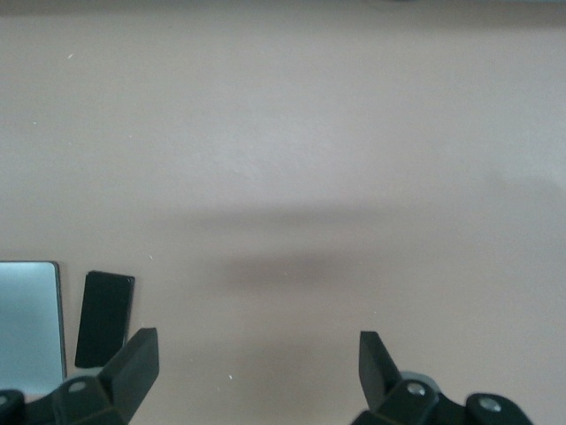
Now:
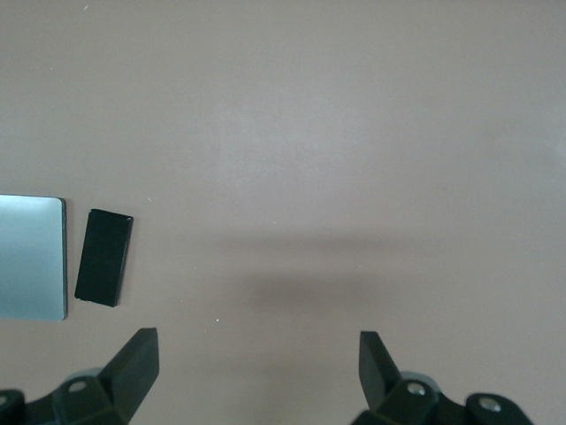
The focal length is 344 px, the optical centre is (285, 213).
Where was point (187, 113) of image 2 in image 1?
[188, 165]
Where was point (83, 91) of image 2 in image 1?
[72, 145]
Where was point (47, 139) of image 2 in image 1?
[34, 198]
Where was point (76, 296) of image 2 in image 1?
[76, 363]
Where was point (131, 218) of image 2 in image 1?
[132, 278]
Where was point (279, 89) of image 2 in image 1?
[283, 137]
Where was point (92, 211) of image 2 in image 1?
[89, 273]
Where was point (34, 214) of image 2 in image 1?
[25, 280]
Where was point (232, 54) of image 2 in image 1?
[232, 101]
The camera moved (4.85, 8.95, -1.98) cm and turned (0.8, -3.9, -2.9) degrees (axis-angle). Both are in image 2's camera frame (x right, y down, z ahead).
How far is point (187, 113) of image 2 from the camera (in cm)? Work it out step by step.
Same point in image 1: (188, 165)
Lens distortion: small
Without the rotation = (188, 165) rotated by (-0.8, 3.9, 2.9) degrees = (215, 166)
Disparity in y = 166 - 113 = 53 px
Pixels from centre = 166 - 213 = -47 px
Depth = (focal length * move down - pixels from centre * move ahead) / disparity = (344 * 8.95 - (-47) * (-1.98)) / 53 = (3078.8 - 93.06) / 53 = 2985.74 / 53 = 56.3 cm
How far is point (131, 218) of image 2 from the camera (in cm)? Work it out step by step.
Same point in image 1: (132, 278)
Lens distortion: small
Without the rotation = (132, 278) rotated by (-0.8, 3.9, 2.9) degrees = (156, 274)
Disparity in y = 274 - 218 = 56 px
Pixels from centre = 274 - 213 = 61 px
Depth = (focal length * move down - pixels from centre * move ahead) / disparity = (344 * 8.95 - 61 * (-1.98)) / 56 = (3078.8 - (-120.78)) / 56 = 3199.58 / 56 = 57.1 cm
